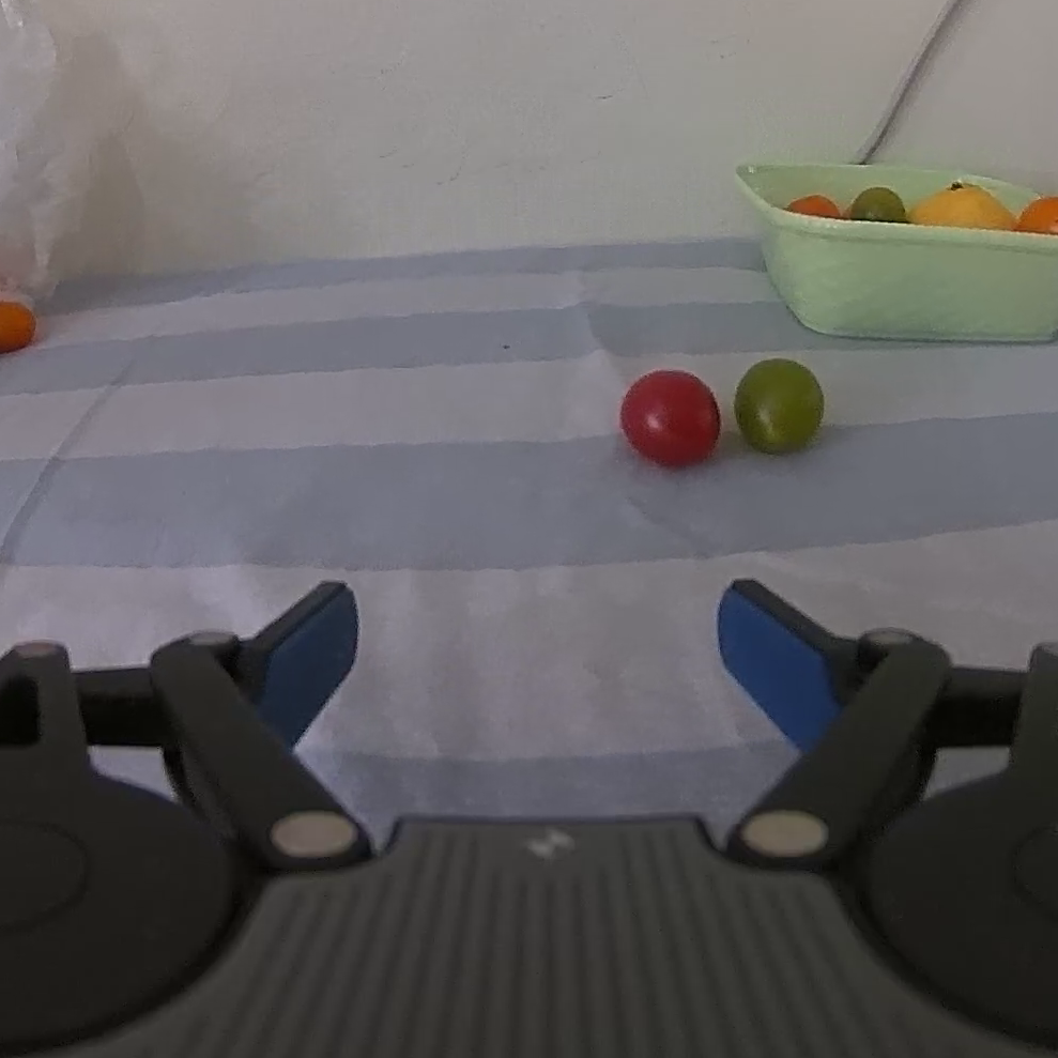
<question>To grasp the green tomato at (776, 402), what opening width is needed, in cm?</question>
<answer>2.8 centimeters</answer>
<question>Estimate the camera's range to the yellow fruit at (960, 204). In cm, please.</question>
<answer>31.2 centimeters</answer>
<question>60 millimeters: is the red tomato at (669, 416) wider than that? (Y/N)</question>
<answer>N</answer>
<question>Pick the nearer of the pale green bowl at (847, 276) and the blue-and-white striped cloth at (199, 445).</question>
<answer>the blue-and-white striped cloth</answer>
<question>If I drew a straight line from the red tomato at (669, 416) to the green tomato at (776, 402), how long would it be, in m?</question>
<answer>0.034 meters</answer>
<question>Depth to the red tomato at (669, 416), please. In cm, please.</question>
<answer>23.2 centimeters</answer>
